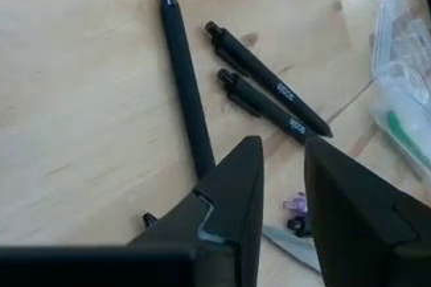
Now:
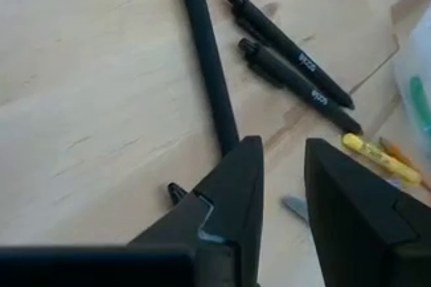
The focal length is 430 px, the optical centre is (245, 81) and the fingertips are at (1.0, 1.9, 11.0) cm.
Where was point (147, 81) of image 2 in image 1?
[125, 111]
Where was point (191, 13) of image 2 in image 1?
[170, 44]
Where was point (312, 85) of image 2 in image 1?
[290, 114]
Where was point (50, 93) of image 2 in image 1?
[28, 123]
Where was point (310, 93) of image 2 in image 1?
[287, 122]
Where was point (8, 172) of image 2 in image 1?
out of view
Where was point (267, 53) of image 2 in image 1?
[246, 83]
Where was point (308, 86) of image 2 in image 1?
[286, 115]
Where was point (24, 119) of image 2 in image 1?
[1, 149]
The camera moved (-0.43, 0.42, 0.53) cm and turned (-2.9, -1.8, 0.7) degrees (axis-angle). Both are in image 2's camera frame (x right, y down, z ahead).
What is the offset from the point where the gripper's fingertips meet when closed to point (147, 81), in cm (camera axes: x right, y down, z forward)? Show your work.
Same point in image 1: (125, 111)
Lens distortion: small
Corrected for the turn = (125, 111) rotated by (2.9, 1.8, -0.7) degrees = (140, 90)
Parallax in y = 90 - 81 = 9 px, too small to triangulate
Depth ~ 18.8 cm
Right of the camera = (x - centre x) * depth / focal length = (147 - 245) * 18.8 / 430 = -4.3 cm
Down from the camera = (y - centre y) * depth / focal length = (81 - 81) * 18.8 / 430 = 0.0 cm
From the fingertips = (right, down, depth) - fingertips = (-4.3, 0.0, 18.8) - (1.0, 1.9, 11.0) = (-5.3, -1.9, 7.8) cm
If I closed now, would that point be between the fingertips? no
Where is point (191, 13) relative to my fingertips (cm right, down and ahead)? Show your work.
Same point in image 1: (170, 44)
Lens distortion: small
Corrected for the turn = (170, 44) rotated by (2.9, 1.8, -0.7) degrees = (183, 23)
Parallax in y = 23 - 13 = 10 px
Pixels from centre = 23 - 81 = -58 px
Depth = (focal length * move down - pixels from centre * move ahead) / parallax = (430 * 0.42 - (-58) * 0.53) / 10 = (180.6 - (-30.74)) / 10 = 211.34 / 10 = 21.1 cm
Right of the camera = (x - centre x) * depth / focal length = (191 - 245) * 21.1 / 430 = -2.6 cm
Down from the camera = (y - centre y) * depth / focal length = (13 - 81) * 21.1 / 430 = -3.3 cm
From the fingertips = (right, down, depth) - fingertips = (-2.6, -3.3, 21.1) - (1.0, 1.9, 11.0) = (-3.6, -5.2, 10.1) cm
If I closed now, would that point be between the fingertips? no
